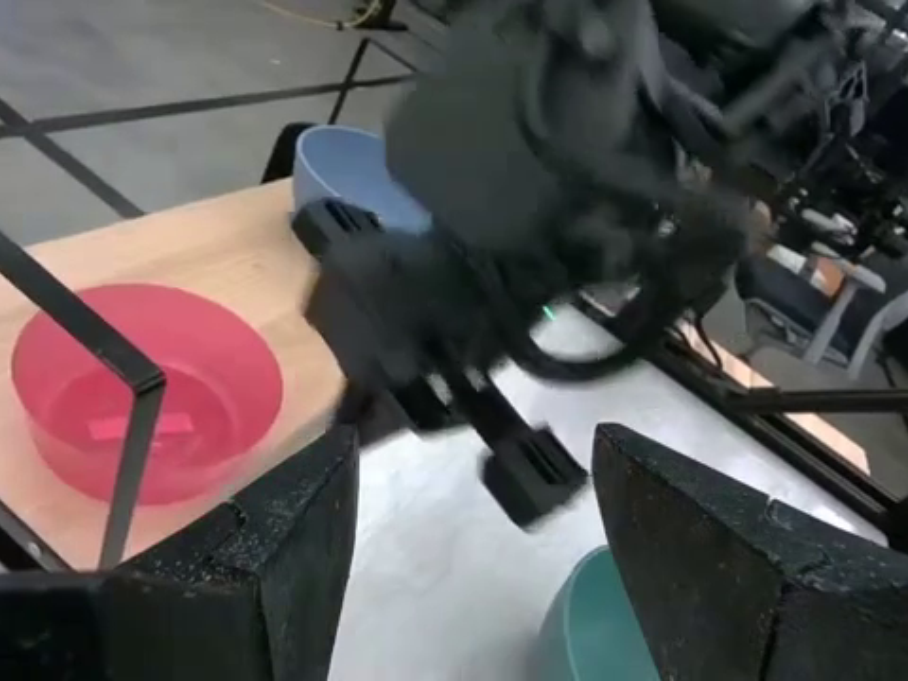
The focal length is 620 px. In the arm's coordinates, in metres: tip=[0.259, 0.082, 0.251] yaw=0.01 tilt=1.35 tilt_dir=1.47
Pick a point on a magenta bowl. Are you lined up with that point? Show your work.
Magenta bowl: at (222, 371)
Spot straight below the gripper: below the picture
Offset right in the picture ≈ -0.054 m
Offset up in the picture ≈ 0.190 m
Picture right, in the arm's axes = (cos(yaw), sin(yaw)) = (cos(0.01), sin(0.01)) = (1.000, 0.010)
Picture up, in the arm's axes = (-sin(yaw), cos(yaw)) = (-0.010, 1.000)
Move = offset right × picture right + offset up × picture up = -0.054 × (1.000, 0.010) + 0.190 × (-0.010, 1.000) = (-0.056, 0.189) m
New position = tip + move = (0.259, 0.082) + (-0.056, 0.189) = (0.203, 0.271) m
Length of the move = √((-0.056)² + 0.189²) = 0.197 m
Lined up (within 0.02 m)? 0.197 ≥ 0.02, so no
